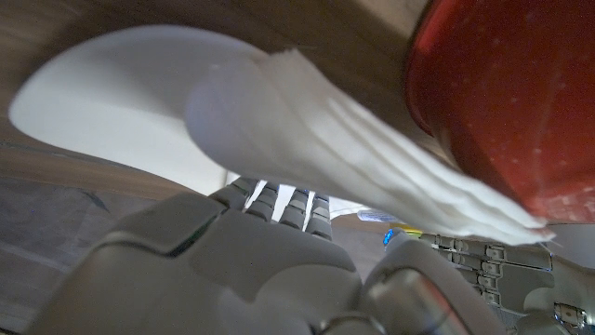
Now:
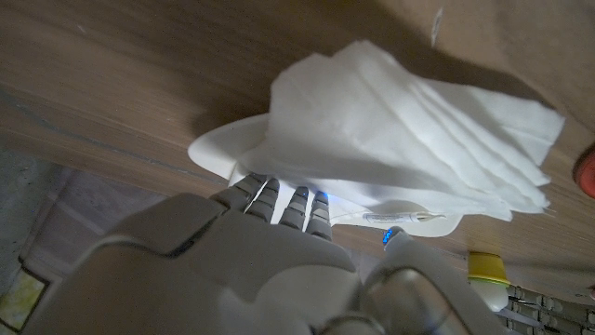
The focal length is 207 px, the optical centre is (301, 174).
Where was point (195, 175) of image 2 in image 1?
[76, 156]
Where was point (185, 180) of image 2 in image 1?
[73, 165]
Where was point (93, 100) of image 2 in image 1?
out of view
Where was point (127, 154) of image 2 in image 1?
out of view
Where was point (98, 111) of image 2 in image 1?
out of view
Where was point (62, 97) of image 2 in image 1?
out of view
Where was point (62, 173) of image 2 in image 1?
out of view
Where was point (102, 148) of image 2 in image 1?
out of view
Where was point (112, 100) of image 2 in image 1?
out of view
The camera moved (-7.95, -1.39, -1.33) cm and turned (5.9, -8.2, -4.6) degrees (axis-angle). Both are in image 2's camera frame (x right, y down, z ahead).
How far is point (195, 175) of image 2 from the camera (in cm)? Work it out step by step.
Same point in image 1: (76, 156)
Lens distortion: small
With the camera's turn undone = (76, 156) rotated by (-5.9, 8.2, 4.6) degrees = (134, 164)
Disparity in x = 134 − 195 = -61 px
Pixels from centre = 134 − 301 = -167 px
Depth = (focal length × move right − pixels from centre × move ahead) ÷ disparity = (207 × (-7.95) − (-167) × (-1.33)) ÷ (-61) = (-1645.65 − 222.11) ÷ (-61) = -1867.76 ÷ (-61) = 30.6 cm
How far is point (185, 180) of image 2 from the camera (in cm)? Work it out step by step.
Same point in image 1: (73, 165)
Lens distortion: small
With the camera's turn undone = (73, 165) rotated by (-5.9, 8.2, 4.6) degrees = (131, 171)
Disparity in x = 131 − 185 = -54 px
Pixels from centre = 131 − 301 = -170 px
Depth = (focal length × move right − pixels from centre × move ahead) ÷ disparity = (207 × (-7.95) − (-170) × (-1.33)) ÷ (-54) = (-1645.65 − 226.1) ÷ (-54) = -1871.75 ÷ (-54) = 34.7 cm
